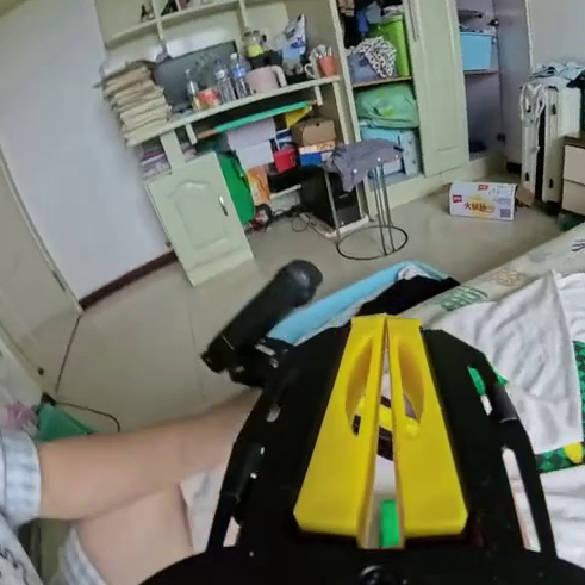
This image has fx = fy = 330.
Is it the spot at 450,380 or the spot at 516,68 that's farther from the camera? The spot at 516,68.
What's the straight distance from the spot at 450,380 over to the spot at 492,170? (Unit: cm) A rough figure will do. 326 cm.
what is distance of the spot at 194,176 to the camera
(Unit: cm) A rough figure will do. 207 cm.
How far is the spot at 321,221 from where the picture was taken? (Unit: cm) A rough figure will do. 250 cm.
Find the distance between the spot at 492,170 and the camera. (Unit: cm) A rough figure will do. 259 cm.
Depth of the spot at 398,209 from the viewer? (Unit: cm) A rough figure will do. 247 cm.
